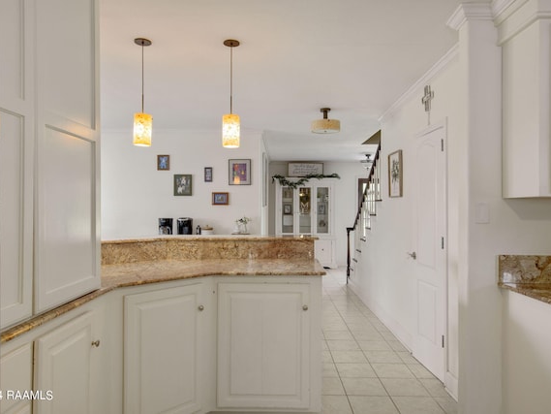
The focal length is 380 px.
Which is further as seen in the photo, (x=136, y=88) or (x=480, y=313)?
(x=136, y=88)

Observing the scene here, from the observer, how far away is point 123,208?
5900 millimetres

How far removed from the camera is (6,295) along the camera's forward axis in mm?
1240

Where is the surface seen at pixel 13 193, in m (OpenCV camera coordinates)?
(-0.87, -0.05, 1.27)

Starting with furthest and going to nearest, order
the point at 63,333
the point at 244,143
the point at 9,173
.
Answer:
the point at 244,143
the point at 63,333
the point at 9,173

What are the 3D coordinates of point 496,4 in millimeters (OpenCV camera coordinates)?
(1217, -1116, 2099)

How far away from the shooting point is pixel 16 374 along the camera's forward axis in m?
1.26

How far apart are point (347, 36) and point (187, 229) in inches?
153

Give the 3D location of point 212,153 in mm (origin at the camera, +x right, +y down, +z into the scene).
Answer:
(-974, -825, 5910)

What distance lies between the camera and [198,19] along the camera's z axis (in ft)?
7.93

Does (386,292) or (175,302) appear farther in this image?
(386,292)

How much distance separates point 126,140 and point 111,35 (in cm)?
344

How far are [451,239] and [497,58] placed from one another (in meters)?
1.29

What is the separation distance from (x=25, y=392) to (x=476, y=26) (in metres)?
2.75

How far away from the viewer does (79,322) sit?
1.65 m

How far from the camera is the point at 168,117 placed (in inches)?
200

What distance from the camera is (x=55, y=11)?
1.49 meters

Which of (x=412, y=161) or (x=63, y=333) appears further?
(x=412, y=161)

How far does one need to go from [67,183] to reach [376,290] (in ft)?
13.8

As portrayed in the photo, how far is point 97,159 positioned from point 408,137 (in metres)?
3.00

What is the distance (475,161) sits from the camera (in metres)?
2.18

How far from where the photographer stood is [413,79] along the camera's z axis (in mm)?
3468

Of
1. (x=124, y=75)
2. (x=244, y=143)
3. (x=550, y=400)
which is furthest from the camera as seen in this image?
(x=244, y=143)
